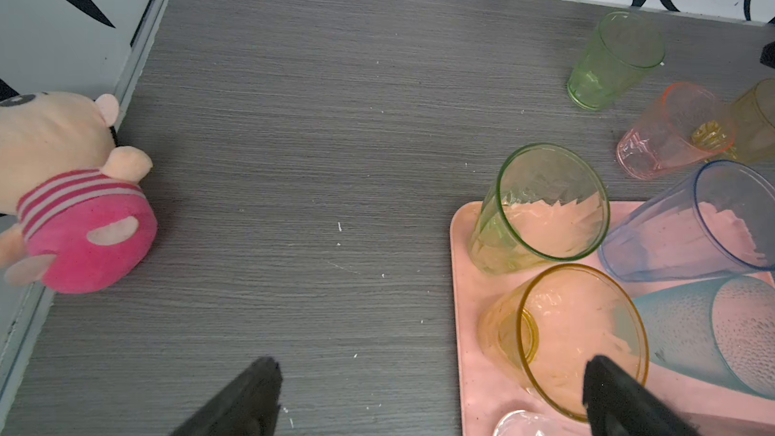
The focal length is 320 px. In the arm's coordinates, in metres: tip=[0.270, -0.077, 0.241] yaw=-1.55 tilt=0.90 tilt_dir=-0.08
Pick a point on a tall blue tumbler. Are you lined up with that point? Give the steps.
Tall blue tumbler: pixel (675, 232)
Going straight down, the gripper lands at: (395, 361)
Error right in the image ≈ 0.223 m
Error up in the image ≈ 0.088 m
Image right, in the arm's axes = (cos(yaw), sin(yaw)) = (cos(-1.55), sin(-1.55)) = (0.021, -1.000)
Image up, in the arm's axes = (-sin(yaw), cos(yaw)) = (1.000, 0.021)
Move = error right · image right + error up · image up = 0.223 · (0.021, -1.000) + 0.088 · (1.000, 0.021) = (0.093, -0.221) m
Goal = tip + move = (0.270, -0.077) + (0.093, -0.221) = (0.363, -0.298) m
Distance to move = √(0.093² + (-0.221)²) = 0.240 m
Lined up (within 0.02 m)? 0.240 ≥ 0.02, so no
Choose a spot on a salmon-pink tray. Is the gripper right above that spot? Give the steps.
Salmon-pink tray: pixel (492, 395)
Going straight down, the gripper lands at: (395, 361)
Error right in the image ≈ 0.091 m
Error up in the image ≈ -0.028 m
Image right, in the arm's axes = (cos(yaw), sin(yaw)) = (cos(-1.55), sin(-1.55)) = (0.021, -1.000)
Image up, in the arm's axes = (-sin(yaw), cos(yaw)) = (1.000, 0.021)
Move = error right · image right + error up · image up = 0.091 · (0.021, -1.000) + (-0.028) · (1.000, 0.021) = (-0.026, -0.092) m
Goal = tip + move = (0.270, -0.077) + (-0.026, -0.092) = (0.244, -0.169) m
Distance to move = √((-0.026)² + (-0.092)²) = 0.096 m
Lined up (within 0.02 m)? 0.096 ≥ 0.02, so no
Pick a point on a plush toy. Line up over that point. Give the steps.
Plush toy: pixel (91, 202)
Going straight down, the gripper lands at: (395, 361)
Error right in the image ≈ -0.245 m
Error up in the image ≈ 0.110 m
Image right, in the arm's axes = (cos(yaw), sin(yaw)) = (cos(-1.55), sin(-1.55)) = (0.021, -1.000)
Image up, in the arm's axes = (-sin(yaw), cos(yaw)) = (1.000, 0.021)
Move = error right · image right + error up · image up = -0.245 · (0.021, -1.000) + 0.110 · (1.000, 0.021) = (0.105, 0.247) m
Goal = tip + move = (0.270, -0.077) + (0.105, 0.247) = (0.375, 0.170) m
Distance to move = √(0.105² + 0.247²) = 0.268 m
Already lined up (within 0.02 m)? 0.268 ≥ 0.02, so no
